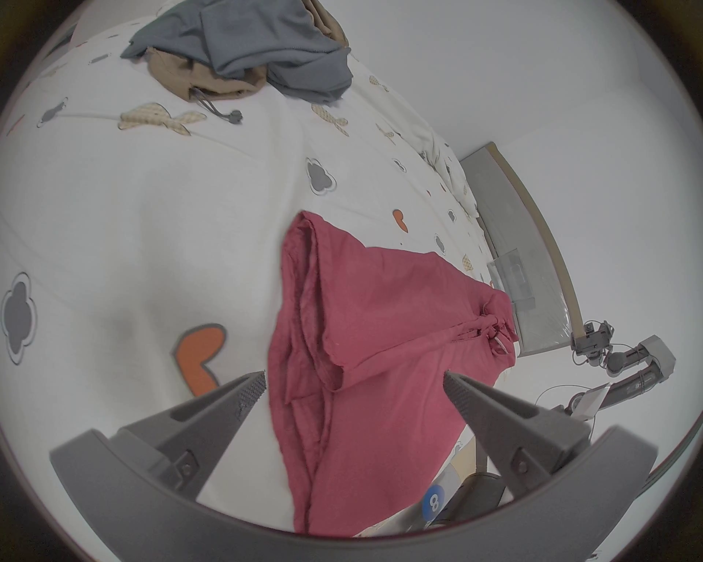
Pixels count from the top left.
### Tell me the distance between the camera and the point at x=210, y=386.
7.4 centimeters

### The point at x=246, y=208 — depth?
12.1 centimeters

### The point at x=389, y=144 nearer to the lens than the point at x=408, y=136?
yes

